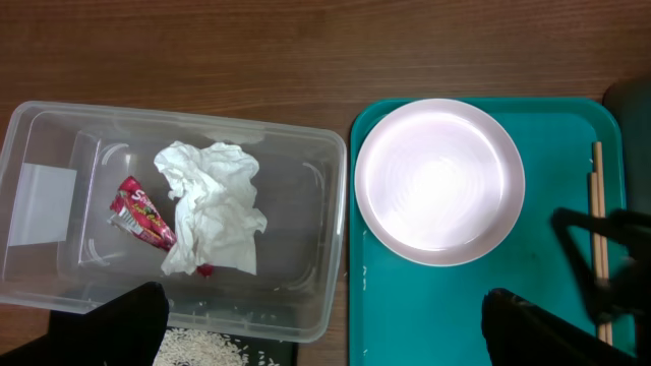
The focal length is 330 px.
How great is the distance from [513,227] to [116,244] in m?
0.464

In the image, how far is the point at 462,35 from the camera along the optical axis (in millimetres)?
405

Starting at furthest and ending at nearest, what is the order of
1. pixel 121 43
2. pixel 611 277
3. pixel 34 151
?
pixel 121 43 → pixel 611 277 → pixel 34 151

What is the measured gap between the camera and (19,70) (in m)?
0.424

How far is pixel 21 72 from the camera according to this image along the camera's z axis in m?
0.424

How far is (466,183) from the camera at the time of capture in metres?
0.382

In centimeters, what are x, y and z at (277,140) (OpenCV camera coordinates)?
(-5.0, -4.4, 33.7)

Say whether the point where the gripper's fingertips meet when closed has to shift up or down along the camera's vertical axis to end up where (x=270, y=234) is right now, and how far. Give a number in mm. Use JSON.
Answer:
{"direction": "down", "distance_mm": 25}

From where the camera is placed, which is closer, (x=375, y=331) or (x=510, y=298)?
(x=510, y=298)

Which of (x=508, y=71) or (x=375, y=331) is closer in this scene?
(x=375, y=331)

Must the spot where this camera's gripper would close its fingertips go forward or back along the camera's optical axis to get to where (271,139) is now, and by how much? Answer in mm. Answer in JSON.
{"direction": "forward", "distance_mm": 242}

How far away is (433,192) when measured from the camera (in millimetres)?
383

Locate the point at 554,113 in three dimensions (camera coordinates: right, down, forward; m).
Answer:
(0.270, -0.084, 0.388)

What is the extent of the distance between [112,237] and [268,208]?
0.620 feet

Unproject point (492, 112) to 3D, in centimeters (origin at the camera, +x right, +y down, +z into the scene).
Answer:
(19.7, -8.5, 39.1)

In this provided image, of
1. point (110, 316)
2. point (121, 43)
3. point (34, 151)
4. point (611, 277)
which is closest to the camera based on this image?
point (110, 316)

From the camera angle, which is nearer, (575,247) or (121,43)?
(575,247)

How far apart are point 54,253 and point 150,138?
16.1 centimetres

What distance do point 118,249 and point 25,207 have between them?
0.326 feet

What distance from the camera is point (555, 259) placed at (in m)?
0.371

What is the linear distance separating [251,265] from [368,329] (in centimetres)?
15.0

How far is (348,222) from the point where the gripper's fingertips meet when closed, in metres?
0.289

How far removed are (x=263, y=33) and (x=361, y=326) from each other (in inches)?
14.69

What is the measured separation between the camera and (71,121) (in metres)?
0.340

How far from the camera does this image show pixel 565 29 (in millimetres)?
400

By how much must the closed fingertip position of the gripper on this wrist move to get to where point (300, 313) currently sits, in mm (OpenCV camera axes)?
(-26, 100, 246)

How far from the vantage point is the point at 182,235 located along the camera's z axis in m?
0.325
